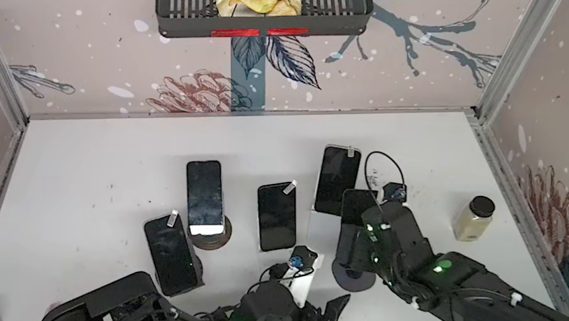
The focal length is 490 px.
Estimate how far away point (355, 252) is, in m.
0.779
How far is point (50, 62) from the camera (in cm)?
116.8
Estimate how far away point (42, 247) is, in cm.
101.3
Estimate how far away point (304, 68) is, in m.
1.192
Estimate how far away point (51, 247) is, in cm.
101.1
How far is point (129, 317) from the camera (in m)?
0.537
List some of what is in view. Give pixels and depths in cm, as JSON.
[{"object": "black phone", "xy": [333, 185], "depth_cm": 97.6}, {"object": "spice jar with black lid", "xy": [474, 218], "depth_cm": 93.7}, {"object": "black phone on wooden stand", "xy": [204, 178], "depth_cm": 96.1}, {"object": "black phone", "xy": [173, 259], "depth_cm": 90.1}, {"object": "round wooden phone stand", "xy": [208, 237], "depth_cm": 95.8}]
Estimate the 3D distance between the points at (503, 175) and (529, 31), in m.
0.333
